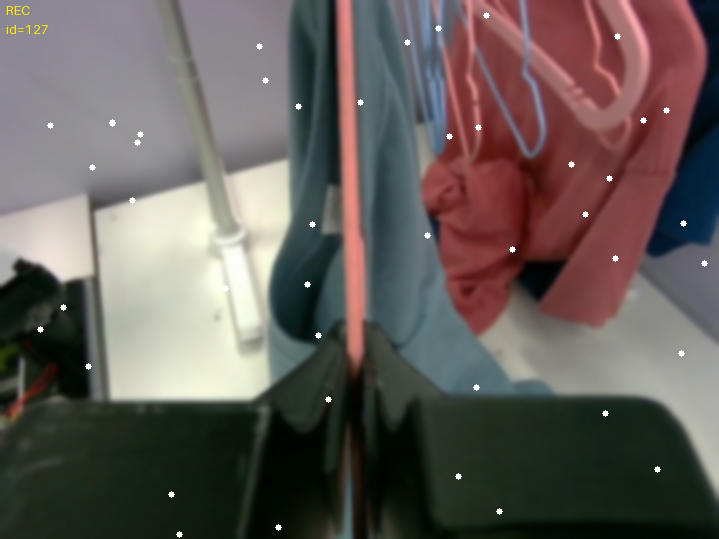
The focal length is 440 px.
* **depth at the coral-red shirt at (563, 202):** 47.6 cm
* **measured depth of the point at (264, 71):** 69.5 cm
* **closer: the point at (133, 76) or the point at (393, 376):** the point at (393, 376)
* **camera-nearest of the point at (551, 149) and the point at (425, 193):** the point at (551, 149)
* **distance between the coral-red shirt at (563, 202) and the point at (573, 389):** 21.5 cm
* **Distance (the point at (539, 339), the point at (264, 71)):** 56.6 cm
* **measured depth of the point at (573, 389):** 50.8 cm
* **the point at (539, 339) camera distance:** 55.0 cm
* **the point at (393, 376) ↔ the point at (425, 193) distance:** 62.0 cm
